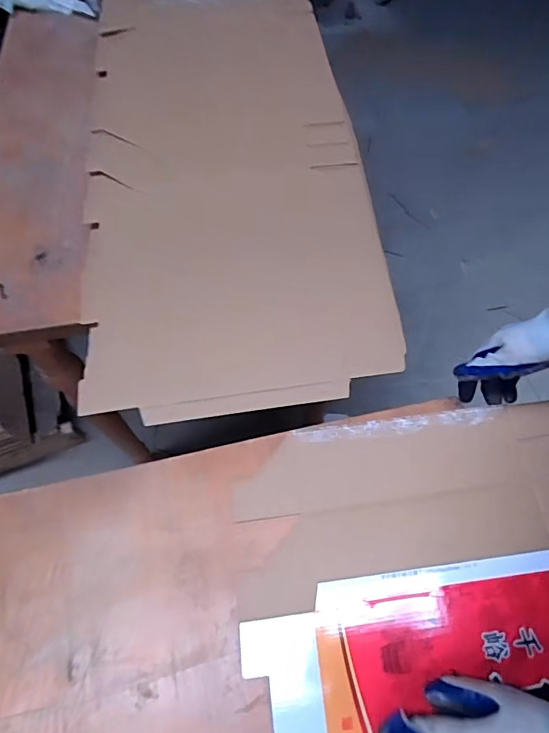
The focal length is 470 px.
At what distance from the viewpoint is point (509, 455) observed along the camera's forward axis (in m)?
0.52

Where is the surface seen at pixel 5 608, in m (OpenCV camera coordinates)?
(-0.267, 0.248, 0.479)

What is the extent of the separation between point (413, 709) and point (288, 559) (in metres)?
0.18

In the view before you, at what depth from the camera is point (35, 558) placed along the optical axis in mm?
503

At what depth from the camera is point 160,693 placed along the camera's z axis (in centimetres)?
42.4

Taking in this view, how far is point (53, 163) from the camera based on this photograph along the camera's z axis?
0.91 meters

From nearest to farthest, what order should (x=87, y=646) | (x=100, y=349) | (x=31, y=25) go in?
(x=87, y=646)
(x=100, y=349)
(x=31, y=25)

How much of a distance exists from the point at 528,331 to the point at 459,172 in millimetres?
2014

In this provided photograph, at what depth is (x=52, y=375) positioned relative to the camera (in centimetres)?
89.9

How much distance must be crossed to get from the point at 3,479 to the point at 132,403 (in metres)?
1.02

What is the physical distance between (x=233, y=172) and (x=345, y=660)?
2.175ft

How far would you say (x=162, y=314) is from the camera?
2.199ft

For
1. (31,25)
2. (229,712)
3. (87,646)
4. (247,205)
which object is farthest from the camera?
(31,25)

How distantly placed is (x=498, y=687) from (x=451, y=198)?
6.679 feet

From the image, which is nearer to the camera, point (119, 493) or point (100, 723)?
point (100, 723)

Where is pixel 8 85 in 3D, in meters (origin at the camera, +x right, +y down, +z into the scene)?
(-0.502, -0.529, 1.025)

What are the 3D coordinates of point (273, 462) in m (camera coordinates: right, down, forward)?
(0.003, 0.114, 0.534)

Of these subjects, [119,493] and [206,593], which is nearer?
[206,593]

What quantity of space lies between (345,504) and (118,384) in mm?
320

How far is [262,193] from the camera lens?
0.74 m

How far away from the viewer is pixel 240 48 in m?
0.99

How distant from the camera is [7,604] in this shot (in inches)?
18.94

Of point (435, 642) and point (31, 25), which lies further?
point (31, 25)
